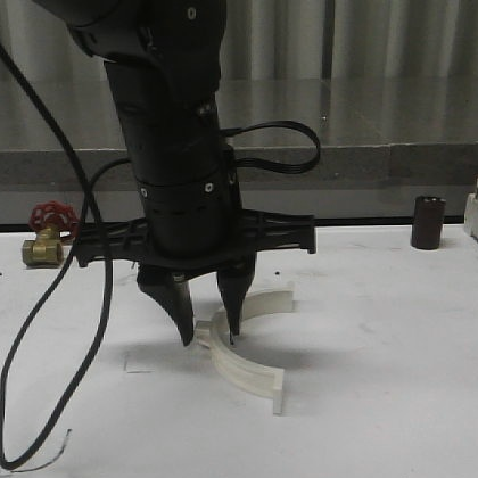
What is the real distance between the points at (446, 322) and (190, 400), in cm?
22.6
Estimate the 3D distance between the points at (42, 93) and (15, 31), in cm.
14.2
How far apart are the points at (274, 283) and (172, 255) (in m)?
0.20
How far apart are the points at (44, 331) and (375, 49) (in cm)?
107.1
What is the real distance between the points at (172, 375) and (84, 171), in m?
0.32
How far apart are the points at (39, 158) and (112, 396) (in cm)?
34.9
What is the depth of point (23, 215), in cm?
66.0
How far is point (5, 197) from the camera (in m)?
0.65
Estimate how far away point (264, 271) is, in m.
0.56
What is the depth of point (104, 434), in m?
0.34
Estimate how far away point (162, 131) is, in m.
0.30
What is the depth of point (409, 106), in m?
1.32
